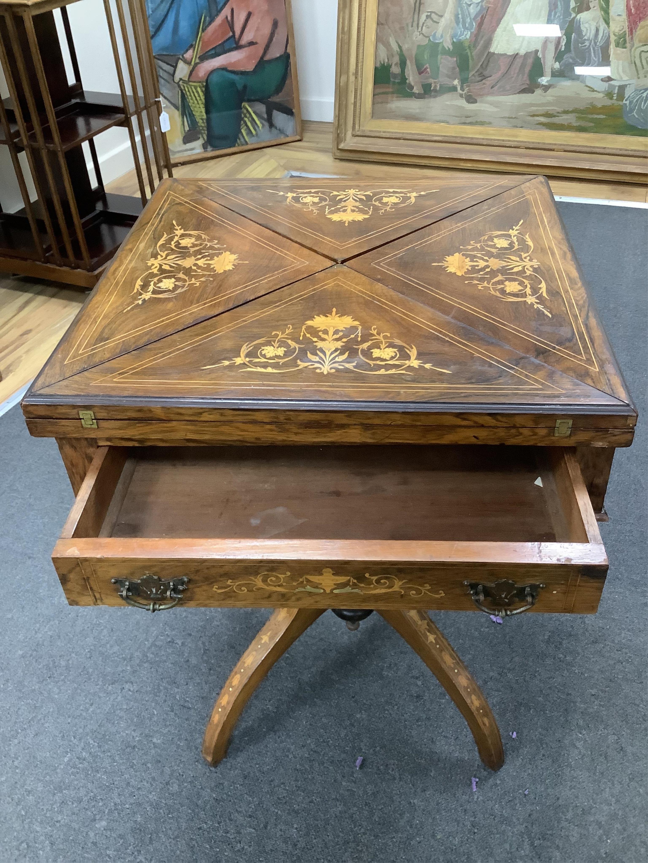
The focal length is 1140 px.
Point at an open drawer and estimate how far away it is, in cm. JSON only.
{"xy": [334, 527], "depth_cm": 103.1}
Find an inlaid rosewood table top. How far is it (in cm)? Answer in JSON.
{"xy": [338, 372], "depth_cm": 102.7}
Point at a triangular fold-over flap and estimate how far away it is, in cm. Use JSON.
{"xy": [332, 357], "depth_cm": 104.4}
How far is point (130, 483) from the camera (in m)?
1.076
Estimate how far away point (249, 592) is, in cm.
93.2
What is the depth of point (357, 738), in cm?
114.8
